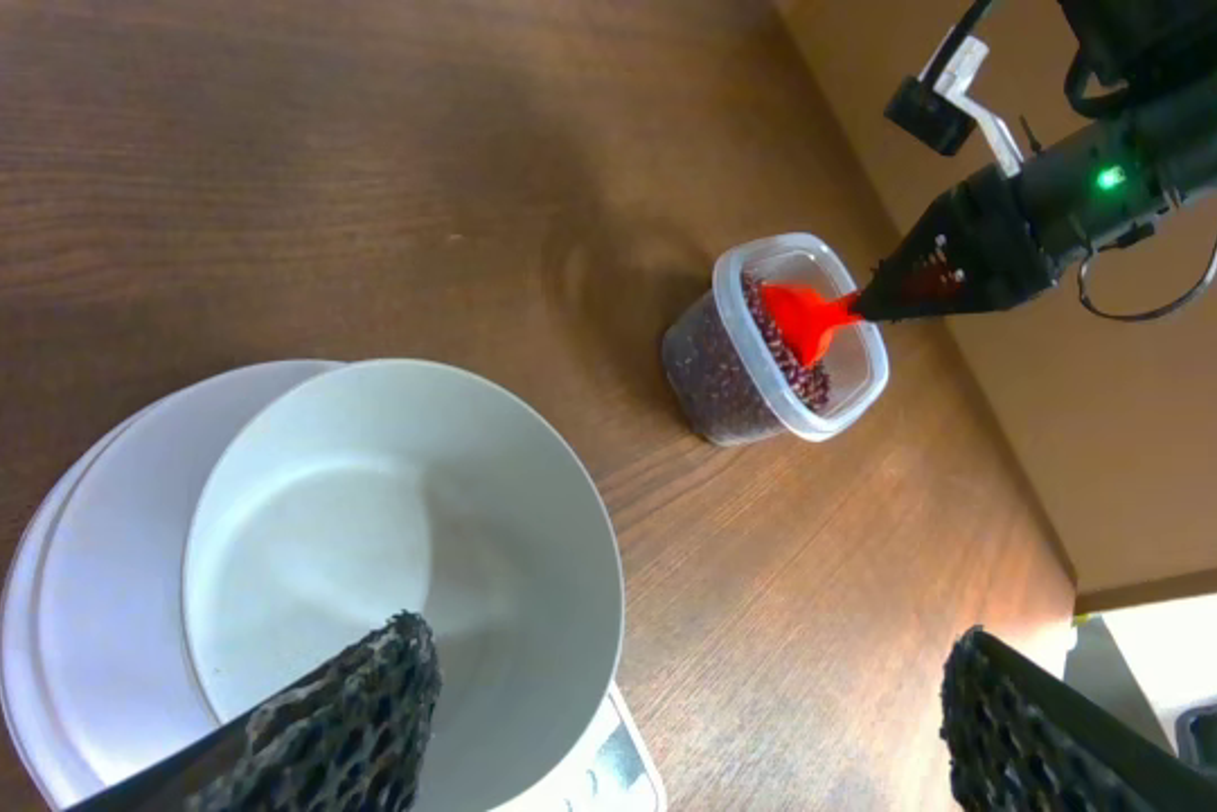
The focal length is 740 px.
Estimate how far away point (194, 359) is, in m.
0.24
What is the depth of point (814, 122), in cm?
79.0
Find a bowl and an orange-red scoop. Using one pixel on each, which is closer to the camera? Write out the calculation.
Bowl: at (400, 495), depth ≈ 23.3 cm
Orange-red scoop: at (805, 316), depth ≈ 45.4 cm
Comparison: 23.3 < 45.4
Closer to the camera: bowl
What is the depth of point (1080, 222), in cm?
34.0
